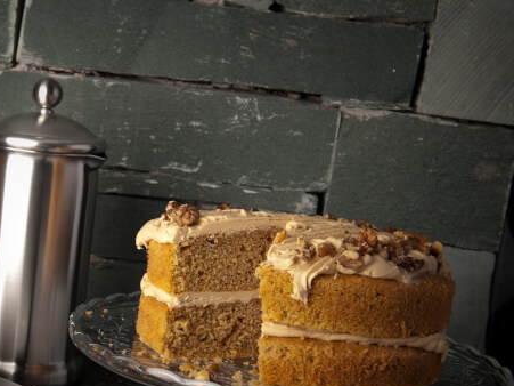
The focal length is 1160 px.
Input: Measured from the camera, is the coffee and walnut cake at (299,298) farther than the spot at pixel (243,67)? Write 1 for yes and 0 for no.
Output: 0
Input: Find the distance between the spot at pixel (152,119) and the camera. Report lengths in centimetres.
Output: 101.4 centimetres
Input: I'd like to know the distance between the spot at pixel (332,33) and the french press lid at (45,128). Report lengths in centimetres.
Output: 28.1 centimetres
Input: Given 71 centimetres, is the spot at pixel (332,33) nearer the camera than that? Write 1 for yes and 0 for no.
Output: 0
